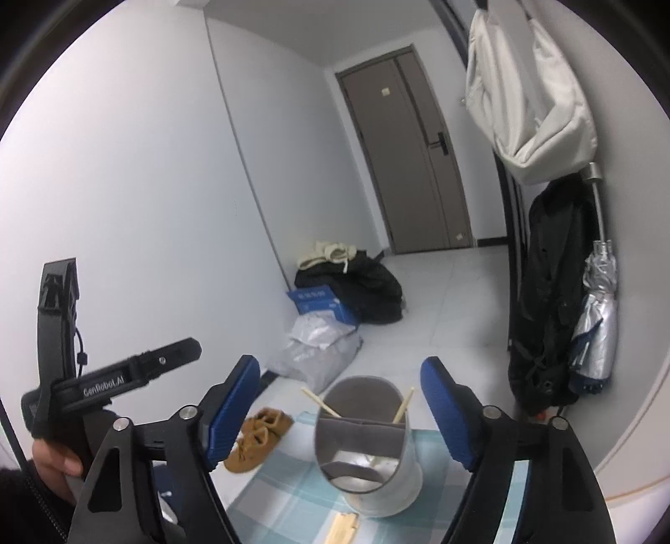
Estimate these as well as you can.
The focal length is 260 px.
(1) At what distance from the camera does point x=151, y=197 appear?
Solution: 79 cm.
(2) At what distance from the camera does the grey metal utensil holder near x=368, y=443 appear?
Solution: 26 cm.
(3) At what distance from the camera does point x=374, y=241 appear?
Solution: 253 cm.
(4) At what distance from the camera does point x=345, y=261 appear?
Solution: 139 cm.
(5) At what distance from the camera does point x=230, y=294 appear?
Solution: 114 cm.
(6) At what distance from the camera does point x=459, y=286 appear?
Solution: 164 cm.
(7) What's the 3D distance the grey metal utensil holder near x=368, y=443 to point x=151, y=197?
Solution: 112 cm.
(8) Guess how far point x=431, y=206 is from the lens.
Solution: 226 cm.
